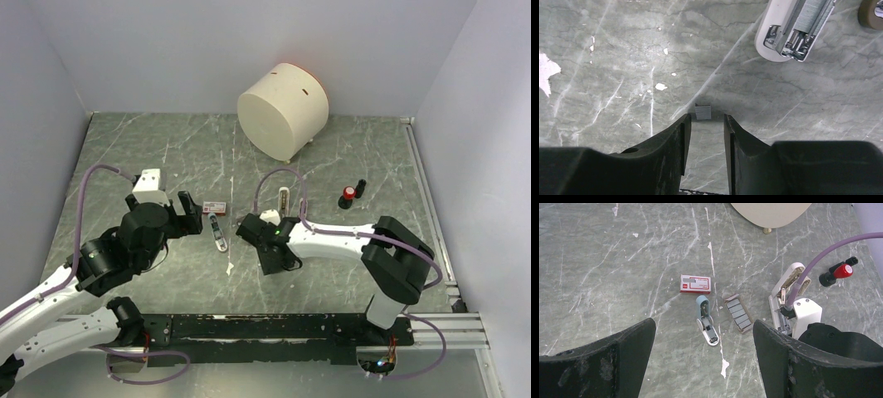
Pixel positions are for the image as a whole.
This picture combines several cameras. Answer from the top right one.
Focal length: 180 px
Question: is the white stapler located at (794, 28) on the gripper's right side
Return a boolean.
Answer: True

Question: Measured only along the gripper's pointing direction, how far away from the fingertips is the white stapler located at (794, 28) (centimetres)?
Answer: 0.5

